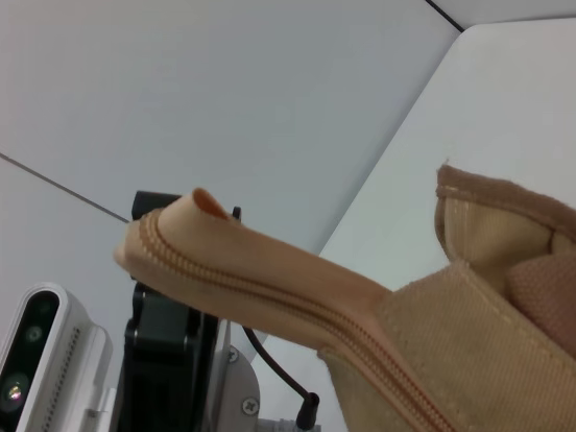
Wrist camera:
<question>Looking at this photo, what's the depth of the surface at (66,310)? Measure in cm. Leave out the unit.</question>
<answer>26.7</answer>
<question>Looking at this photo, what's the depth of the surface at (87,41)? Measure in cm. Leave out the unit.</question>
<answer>63.9</answer>
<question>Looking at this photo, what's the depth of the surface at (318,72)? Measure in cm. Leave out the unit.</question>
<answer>72.8</answer>
